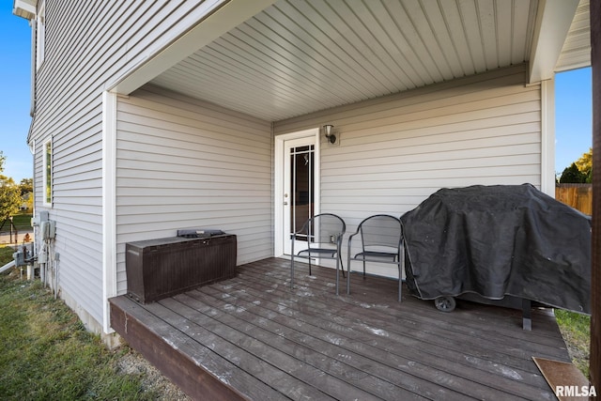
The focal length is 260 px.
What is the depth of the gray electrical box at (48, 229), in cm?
437.1
